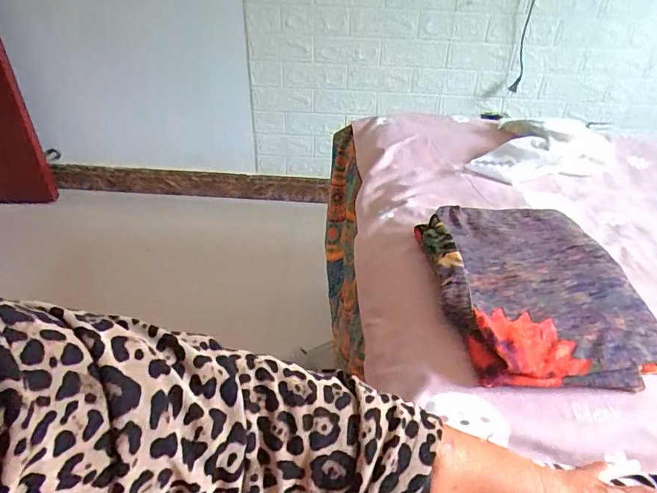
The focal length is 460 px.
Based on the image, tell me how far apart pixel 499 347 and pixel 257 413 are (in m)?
0.275

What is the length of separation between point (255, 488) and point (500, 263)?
403mm

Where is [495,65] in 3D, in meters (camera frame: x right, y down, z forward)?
(0.552, -0.596, 1.490)

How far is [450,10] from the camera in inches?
55.31

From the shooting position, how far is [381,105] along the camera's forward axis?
1.580 metres

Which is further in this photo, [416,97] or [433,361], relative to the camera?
[416,97]

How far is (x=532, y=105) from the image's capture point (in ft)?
4.946

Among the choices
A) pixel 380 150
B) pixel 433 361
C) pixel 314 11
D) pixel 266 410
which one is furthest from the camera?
pixel 314 11

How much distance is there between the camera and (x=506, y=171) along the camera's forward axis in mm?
809

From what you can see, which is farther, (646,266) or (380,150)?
(380,150)

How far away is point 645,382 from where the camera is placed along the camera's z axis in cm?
46.5

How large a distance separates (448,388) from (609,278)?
0.252m

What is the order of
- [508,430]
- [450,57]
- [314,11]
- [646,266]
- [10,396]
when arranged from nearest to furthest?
[10,396]
[508,430]
[646,266]
[314,11]
[450,57]

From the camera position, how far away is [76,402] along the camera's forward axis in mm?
211

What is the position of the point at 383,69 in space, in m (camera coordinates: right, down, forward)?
(0.183, -0.585, 1.503)

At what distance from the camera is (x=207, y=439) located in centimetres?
24.8

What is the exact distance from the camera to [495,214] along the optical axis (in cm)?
63.9

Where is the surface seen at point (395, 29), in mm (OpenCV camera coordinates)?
(214, -691, 1447)

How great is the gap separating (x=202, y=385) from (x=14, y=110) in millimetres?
1378

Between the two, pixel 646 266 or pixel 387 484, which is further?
pixel 646 266

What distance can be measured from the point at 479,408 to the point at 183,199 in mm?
1443

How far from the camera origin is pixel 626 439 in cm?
41.8

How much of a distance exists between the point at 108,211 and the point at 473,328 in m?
1.479
